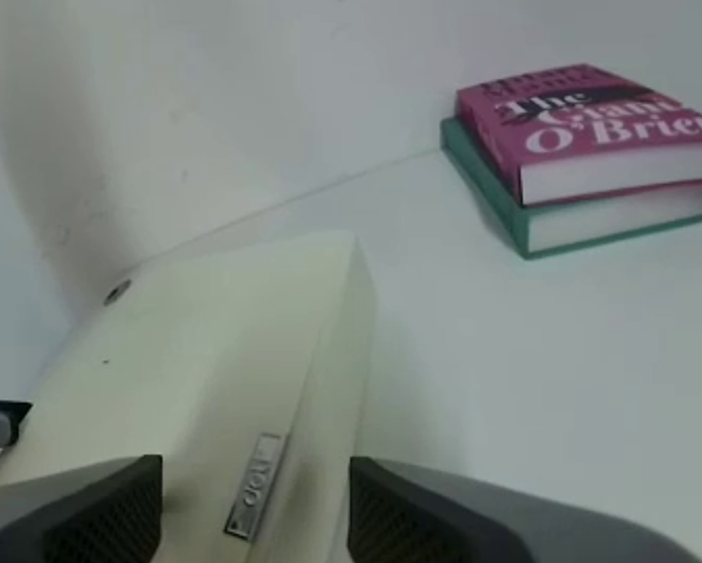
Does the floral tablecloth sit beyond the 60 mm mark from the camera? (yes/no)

not in view

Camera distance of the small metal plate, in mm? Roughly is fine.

around 84 mm

